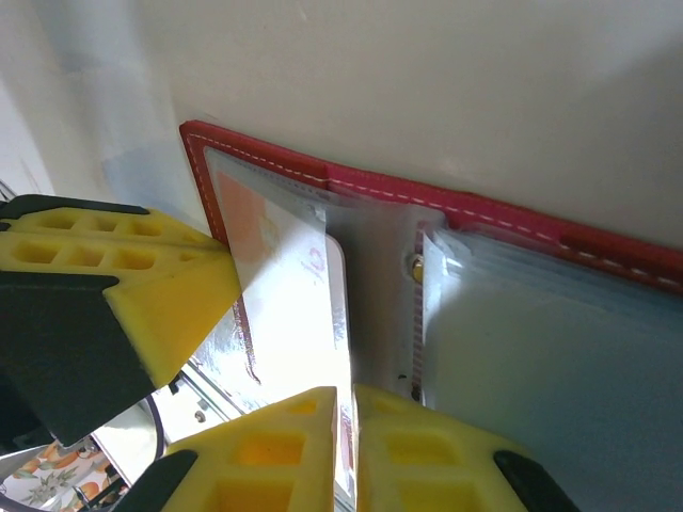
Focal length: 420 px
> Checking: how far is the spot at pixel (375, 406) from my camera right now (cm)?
8.0 cm
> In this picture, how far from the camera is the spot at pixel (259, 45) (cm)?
8.1 cm
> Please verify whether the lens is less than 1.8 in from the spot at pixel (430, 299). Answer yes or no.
No
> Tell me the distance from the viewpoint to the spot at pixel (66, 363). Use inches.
4.2 in
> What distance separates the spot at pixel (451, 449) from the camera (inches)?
2.6 in
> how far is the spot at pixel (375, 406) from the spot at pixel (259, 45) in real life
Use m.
0.073 m
